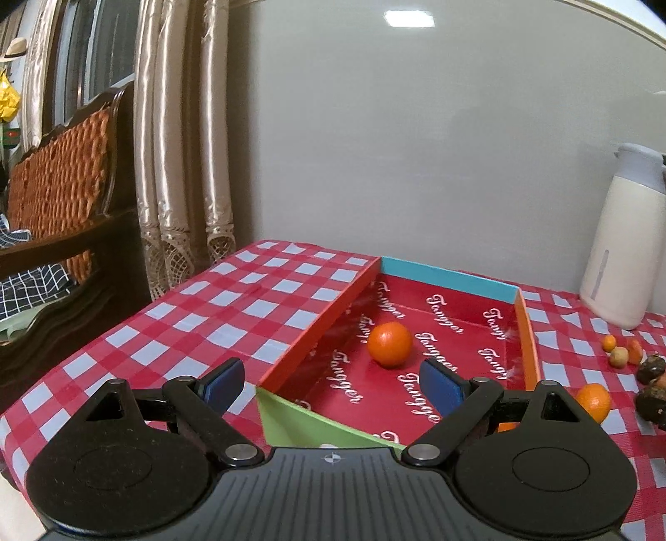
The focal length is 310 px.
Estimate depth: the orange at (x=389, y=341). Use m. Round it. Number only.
0.25
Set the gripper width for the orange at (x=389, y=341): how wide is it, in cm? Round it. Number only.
4
